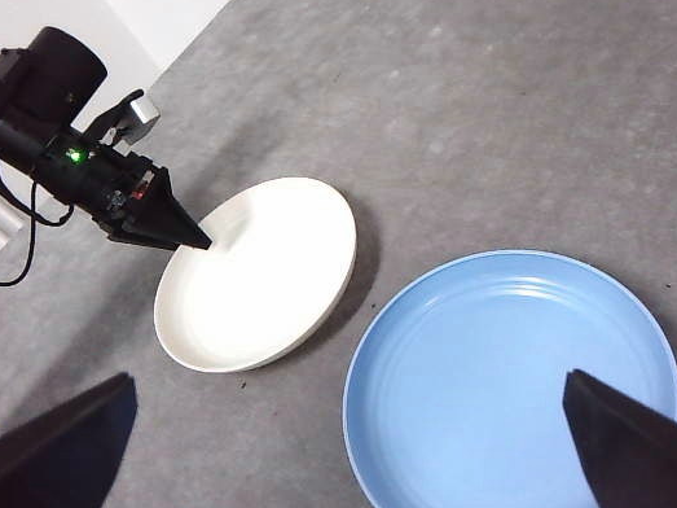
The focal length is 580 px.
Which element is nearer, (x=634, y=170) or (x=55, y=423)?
(x=55, y=423)

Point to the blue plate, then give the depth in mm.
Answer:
(515,401), 362 mm

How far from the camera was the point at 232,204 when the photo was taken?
0.57 meters

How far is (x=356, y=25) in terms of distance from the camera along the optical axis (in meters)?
0.71

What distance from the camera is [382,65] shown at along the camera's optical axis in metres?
0.64

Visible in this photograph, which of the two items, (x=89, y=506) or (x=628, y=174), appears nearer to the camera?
(x=89, y=506)

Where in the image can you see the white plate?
(255,271)

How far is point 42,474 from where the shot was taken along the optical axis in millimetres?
93

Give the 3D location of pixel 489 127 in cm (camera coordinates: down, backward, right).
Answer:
(-11.2, -51.4, 13.4)

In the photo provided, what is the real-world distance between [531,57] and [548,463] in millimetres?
373

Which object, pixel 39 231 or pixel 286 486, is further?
pixel 39 231

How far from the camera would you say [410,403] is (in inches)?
15.27

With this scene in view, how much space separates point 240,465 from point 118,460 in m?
0.33

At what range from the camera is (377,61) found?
650mm

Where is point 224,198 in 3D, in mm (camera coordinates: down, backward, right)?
(-59, -625, -121)

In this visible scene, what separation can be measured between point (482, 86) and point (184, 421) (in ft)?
1.31

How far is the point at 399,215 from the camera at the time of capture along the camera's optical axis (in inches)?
19.69

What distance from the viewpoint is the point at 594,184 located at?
433mm

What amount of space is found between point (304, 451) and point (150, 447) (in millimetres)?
142
